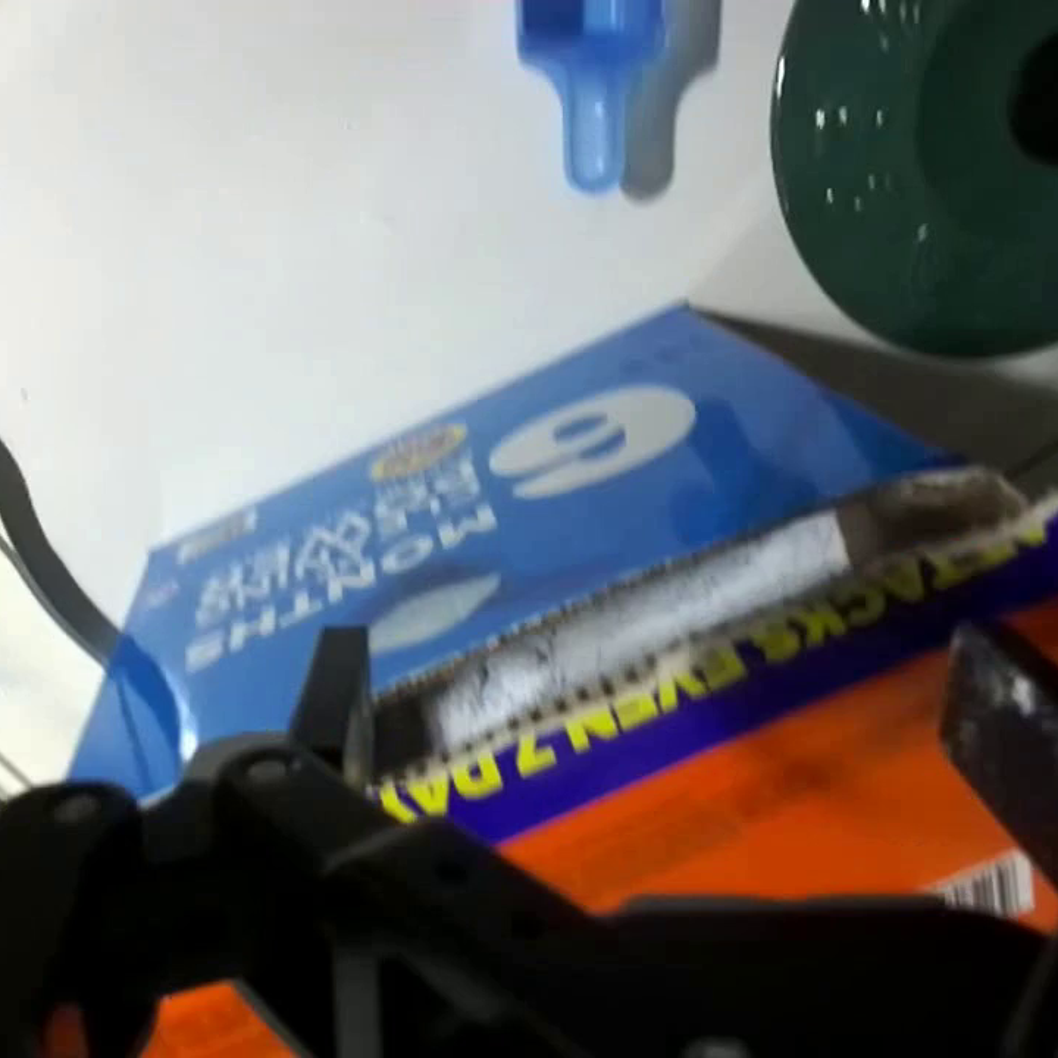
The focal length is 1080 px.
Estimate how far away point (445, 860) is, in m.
0.094
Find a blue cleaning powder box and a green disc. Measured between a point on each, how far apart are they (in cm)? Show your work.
Blue cleaning powder box: pixel (666, 443), depth ≈ 36.9 cm
Green disc: pixel (1013, 134), depth ≈ 48.9 cm
Difference in the image plane ≈ 23.4 cm
Depth difference = 48.9 - 36.9 = 12.0 cm
Distance = √(difference in the image plane² + depth difference²) = √(23.4² + 12.0²) = 26.3 cm
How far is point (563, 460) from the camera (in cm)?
39.1
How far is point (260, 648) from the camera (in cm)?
35.7
